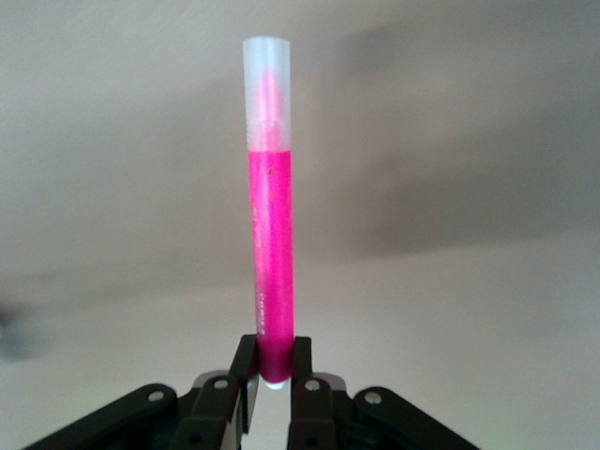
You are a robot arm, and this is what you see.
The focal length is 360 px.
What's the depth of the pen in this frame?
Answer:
approx. 0.111 m
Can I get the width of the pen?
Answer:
approx. 0.014 m
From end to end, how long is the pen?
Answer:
approx. 0.128 m
